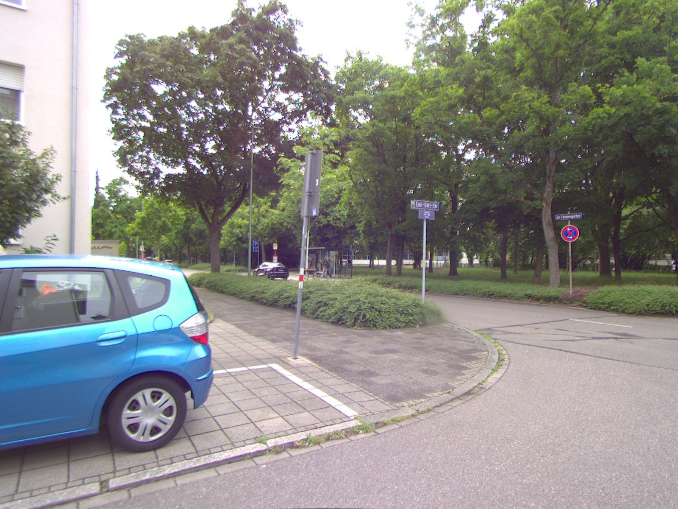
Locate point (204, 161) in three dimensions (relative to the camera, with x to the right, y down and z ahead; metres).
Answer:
(-7.66, -5.05, 23.45)

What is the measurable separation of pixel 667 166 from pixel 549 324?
38.6 ft

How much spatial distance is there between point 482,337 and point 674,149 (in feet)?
42.6

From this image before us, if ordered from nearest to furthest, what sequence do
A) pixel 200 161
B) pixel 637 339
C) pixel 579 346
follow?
pixel 579 346, pixel 637 339, pixel 200 161

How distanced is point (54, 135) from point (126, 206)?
70.0 m

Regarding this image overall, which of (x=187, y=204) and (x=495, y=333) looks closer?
(x=495, y=333)

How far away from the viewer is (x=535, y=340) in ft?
27.0

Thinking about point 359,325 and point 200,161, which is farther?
point 200,161

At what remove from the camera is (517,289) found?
17644 millimetres

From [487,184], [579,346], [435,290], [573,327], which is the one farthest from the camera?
[435,290]

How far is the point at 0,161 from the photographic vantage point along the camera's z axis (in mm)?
7112

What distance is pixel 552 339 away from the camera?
8336 mm

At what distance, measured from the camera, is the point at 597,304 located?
1474cm

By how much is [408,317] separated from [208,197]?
58.7ft

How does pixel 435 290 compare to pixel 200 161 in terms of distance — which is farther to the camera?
pixel 200 161

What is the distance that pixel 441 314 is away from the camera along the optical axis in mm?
11895

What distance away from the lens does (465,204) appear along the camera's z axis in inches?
1016

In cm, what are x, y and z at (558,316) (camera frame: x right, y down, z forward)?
(614, 165, 1184)

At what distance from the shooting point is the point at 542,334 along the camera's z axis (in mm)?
8893

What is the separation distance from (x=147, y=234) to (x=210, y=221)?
23.2m

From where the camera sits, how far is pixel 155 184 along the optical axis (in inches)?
1023

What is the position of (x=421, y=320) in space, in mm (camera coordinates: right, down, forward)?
(2029, 1552, 10313)

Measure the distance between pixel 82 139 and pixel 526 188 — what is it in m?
19.7
